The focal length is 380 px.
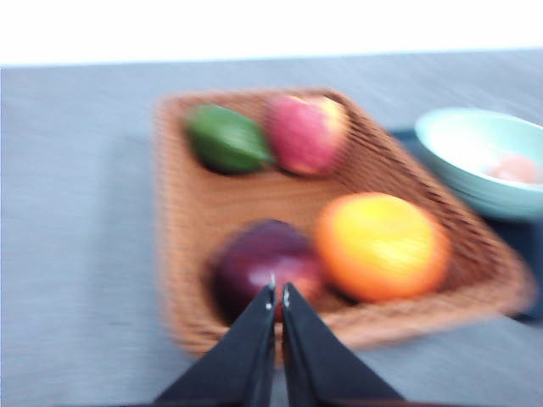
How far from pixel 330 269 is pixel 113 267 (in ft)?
0.531

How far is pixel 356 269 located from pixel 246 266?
0.064 meters

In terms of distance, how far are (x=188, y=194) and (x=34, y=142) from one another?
24.5cm

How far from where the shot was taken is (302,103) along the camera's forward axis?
1.098 ft

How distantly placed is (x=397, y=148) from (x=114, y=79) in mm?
450

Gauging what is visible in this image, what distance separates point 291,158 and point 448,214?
142 mm

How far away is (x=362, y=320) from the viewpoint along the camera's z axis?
0.188 m

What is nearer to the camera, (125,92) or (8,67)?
(125,92)

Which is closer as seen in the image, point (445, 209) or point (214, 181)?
point (445, 209)

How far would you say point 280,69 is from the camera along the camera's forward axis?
64.5 centimetres

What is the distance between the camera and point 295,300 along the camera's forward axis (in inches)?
4.36

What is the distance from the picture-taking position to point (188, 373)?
3.02 inches

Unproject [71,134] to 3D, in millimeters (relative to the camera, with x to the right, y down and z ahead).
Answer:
(-237, -77, 437)

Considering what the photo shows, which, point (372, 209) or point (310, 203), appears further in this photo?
point (310, 203)

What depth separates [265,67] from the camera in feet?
2.130

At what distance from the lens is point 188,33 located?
2.135 ft

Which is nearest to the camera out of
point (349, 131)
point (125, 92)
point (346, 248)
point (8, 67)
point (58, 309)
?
point (346, 248)

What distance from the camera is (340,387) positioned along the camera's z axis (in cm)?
7.2

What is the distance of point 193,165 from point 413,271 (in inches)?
8.67

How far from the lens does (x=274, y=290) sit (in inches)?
4.80

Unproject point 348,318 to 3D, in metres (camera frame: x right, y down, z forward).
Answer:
(0.032, 0.056, 0.188)

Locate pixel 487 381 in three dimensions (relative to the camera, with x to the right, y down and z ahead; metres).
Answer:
(0.120, 0.105, 0.226)

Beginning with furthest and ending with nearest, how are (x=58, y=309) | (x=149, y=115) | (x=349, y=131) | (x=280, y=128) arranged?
(x=149, y=115) → (x=349, y=131) → (x=280, y=128) → (x=58, y=309)
